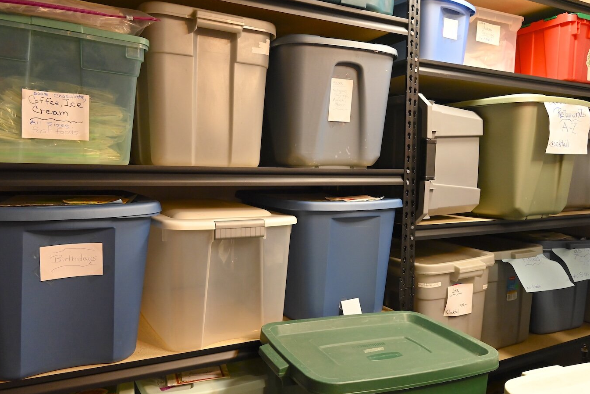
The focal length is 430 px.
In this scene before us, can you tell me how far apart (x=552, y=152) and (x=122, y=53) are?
1715 millimetres

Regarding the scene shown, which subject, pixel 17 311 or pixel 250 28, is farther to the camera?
pixel 250 28

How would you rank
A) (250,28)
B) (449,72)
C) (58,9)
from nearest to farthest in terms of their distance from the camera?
(58,9) → (250,28) → (449,72)

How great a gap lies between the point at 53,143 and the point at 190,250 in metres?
0.46

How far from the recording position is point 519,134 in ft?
5.97

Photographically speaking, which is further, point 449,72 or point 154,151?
point 449,72

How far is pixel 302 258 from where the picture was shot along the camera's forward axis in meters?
1.53

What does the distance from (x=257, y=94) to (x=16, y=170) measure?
0.69 m

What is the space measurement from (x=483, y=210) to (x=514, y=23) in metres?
0.89

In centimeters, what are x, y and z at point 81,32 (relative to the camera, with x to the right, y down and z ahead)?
(-55, -42, 112)

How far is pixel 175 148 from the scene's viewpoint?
129 cm

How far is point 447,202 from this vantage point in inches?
71.1

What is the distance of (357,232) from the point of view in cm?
158

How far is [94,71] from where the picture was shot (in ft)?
3.78

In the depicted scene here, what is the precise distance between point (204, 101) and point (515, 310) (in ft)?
5.59

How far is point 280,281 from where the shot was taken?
4.78 ft

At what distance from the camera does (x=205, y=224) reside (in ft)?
4.21

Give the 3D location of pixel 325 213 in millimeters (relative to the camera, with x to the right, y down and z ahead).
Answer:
(106, 59, 1515)

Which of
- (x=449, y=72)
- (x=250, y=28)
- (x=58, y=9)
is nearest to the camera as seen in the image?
(x=58, y=9)

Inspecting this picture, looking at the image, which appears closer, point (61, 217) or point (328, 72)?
point (61, 217)

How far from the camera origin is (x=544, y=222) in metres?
2.02

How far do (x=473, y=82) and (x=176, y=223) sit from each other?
1432 millimetres

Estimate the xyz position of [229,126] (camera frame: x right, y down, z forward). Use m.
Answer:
(-0.20, -0.22, 1.35)
